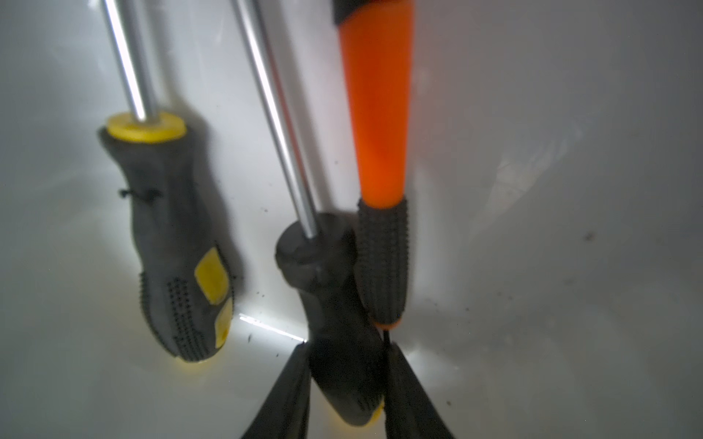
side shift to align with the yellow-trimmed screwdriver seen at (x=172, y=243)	5.3 cm left
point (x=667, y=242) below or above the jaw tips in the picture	above
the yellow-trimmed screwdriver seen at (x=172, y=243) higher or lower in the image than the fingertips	higher
